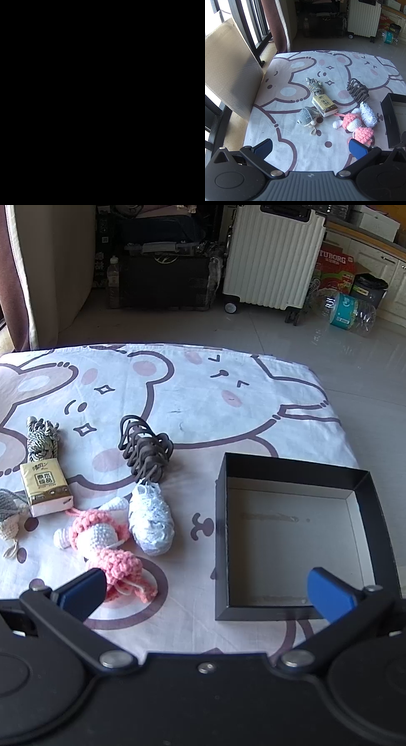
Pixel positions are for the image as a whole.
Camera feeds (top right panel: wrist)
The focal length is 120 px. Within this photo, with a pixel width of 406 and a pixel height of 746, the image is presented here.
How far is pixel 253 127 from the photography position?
0.386 meters

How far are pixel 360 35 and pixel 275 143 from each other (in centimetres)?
155.4

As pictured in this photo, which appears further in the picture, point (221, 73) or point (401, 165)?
point (221, 73)

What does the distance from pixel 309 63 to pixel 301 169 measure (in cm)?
46.0

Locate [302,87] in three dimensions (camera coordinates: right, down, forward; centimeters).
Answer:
(-1.3, -5.3, 46.4)

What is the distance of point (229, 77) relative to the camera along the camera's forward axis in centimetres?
35.4

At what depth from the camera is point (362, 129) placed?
286 millimetres

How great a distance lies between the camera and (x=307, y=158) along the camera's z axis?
0.992 feet

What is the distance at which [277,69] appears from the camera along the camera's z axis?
555 millimetres

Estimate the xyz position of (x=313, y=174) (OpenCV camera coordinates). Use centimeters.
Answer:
(0.4, 4.2, 5.6)

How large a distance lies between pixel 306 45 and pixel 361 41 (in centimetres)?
66.2

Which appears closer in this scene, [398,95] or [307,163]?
[307,163]

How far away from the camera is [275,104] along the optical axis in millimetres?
431

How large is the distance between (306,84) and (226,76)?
31.9 cm

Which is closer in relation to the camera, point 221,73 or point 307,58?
point 221,73

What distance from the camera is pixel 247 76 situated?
1.545ft

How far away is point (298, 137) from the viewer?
344 mm
